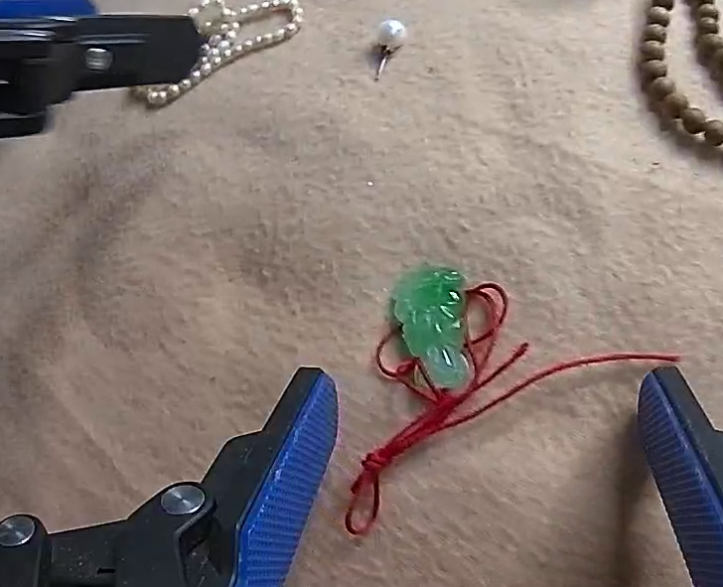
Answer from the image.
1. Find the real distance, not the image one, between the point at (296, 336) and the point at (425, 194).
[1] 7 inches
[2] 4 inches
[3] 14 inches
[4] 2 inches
4
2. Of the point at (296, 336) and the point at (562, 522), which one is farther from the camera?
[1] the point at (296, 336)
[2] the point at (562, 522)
1
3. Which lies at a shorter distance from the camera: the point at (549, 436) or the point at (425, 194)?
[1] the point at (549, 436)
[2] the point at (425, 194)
1
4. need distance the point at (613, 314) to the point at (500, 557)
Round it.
2 inches.
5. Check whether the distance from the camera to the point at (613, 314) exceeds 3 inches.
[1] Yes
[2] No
1
